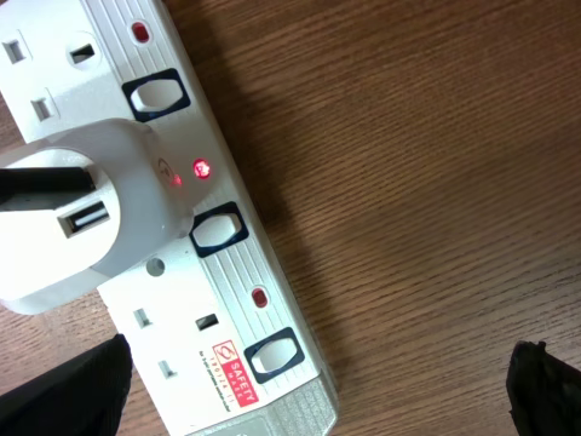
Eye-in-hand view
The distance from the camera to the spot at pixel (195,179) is 148 mm.
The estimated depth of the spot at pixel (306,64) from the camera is 160 mm.
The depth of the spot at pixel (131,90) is 145 mm.
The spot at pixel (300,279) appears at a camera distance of 172 mm.
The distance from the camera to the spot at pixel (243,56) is 163 mm.
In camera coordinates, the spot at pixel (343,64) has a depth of 159 mm.
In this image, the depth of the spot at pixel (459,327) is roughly 166 mm.
